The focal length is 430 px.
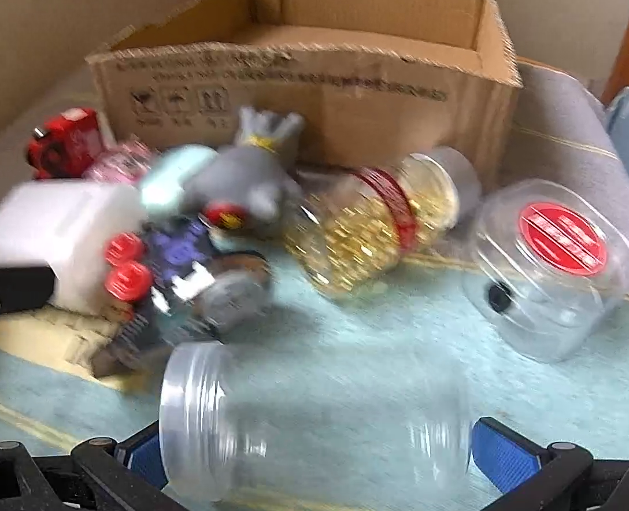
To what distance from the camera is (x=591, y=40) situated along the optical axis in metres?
0.834

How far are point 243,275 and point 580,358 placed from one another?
15.7 cm

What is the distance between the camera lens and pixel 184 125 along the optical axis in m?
0.252

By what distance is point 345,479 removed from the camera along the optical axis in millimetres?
141

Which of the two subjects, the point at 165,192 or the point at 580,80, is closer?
the point at 165,192

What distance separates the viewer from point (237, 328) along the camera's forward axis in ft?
0.612

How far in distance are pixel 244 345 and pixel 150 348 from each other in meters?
0.041

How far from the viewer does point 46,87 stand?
439 mm

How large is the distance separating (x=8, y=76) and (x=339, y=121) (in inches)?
16.50

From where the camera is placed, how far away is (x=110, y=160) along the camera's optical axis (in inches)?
9.27

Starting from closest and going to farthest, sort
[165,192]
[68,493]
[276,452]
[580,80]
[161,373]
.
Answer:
1. [68,493]
2. [276,452]
3. [161,373]
4. [165,192]
5. [580,80]

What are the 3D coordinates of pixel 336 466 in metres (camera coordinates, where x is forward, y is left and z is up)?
(0.145, -0.008, -0.077)

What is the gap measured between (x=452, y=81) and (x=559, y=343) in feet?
0.431

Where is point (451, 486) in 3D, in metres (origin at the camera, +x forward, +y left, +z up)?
(0.137, -0.051, -0.084)

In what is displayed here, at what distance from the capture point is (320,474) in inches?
5.61

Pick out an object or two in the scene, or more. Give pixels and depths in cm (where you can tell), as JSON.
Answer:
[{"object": "open cardboard box", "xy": [350, 89], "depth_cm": 21.0}, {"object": "clear empty jar", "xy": [315, 424]}, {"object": "red label", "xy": [563, 239], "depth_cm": 16.7}, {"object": "capsule jar", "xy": [378, 222], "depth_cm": 17.8}, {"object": "white plastic bottle", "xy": [55, 233], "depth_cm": 17.4}]

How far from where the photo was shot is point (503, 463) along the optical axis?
0.326 ft

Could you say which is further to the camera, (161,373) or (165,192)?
(165,192)
